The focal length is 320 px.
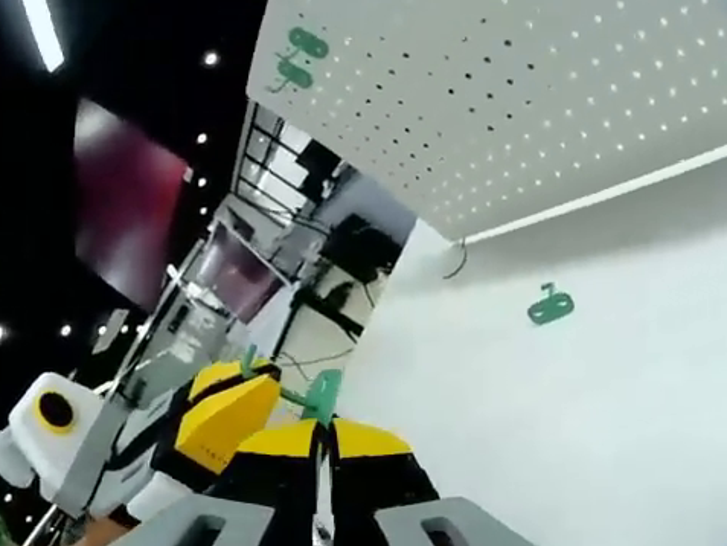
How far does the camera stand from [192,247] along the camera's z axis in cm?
548.8

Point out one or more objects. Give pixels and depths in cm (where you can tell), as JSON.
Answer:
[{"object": "hooks", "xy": [308, 43], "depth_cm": 25.7}, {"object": "white table", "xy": [624, 397]}]

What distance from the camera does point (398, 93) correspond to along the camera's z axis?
28.0 centimetres

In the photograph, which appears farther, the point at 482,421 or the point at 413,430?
the point at 413,430

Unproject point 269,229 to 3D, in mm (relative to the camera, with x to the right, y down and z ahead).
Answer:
(-1610, -749, 5317)

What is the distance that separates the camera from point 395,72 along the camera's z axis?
0.844 ft

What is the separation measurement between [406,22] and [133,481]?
34.6cm

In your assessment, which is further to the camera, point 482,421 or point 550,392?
point 482,421

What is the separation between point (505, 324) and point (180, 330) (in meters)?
5.925

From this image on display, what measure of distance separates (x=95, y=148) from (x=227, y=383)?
701 mm

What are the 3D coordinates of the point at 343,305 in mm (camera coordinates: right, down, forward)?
(-195, 328, 3202)

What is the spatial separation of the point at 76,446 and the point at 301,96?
1.282ft

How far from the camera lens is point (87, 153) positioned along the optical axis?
485 mm

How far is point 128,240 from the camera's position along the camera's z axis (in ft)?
2.096

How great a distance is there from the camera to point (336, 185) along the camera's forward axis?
2736 millimetres

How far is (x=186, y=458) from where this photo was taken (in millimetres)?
96

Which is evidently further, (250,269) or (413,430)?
(250,269)

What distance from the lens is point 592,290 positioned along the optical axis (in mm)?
226
